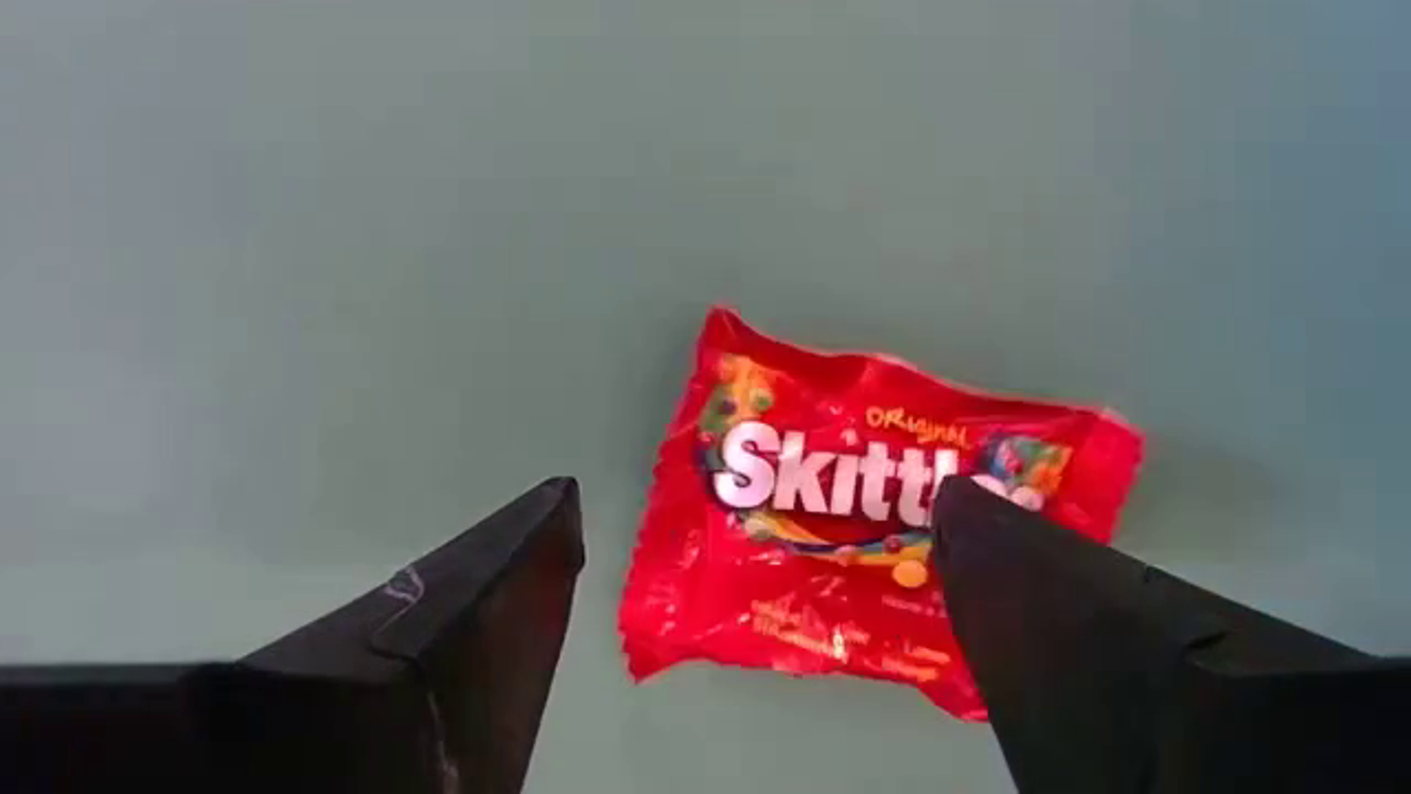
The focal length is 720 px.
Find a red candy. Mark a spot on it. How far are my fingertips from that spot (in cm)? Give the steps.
Where the fingertips would meet: pixel (772, 520), depth ≈ 10.9 cm
Red candy: pixel (781, 576), depth ≈ 13.1 cm
Ahead = object depth - fingertip depth = 13.1 - 10.9 = 2.2 cm
Right of the fingertips ≈ 0.4 cm
Down from the fingertips ≈ 1.4 cm
Straight-line distance = √(ahead² + right² + down²) = √(2.2² + 0.4² + 1.4²) = 2.6 cm
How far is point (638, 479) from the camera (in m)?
0.134
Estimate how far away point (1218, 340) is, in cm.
13.2
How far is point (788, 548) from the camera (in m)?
0.131
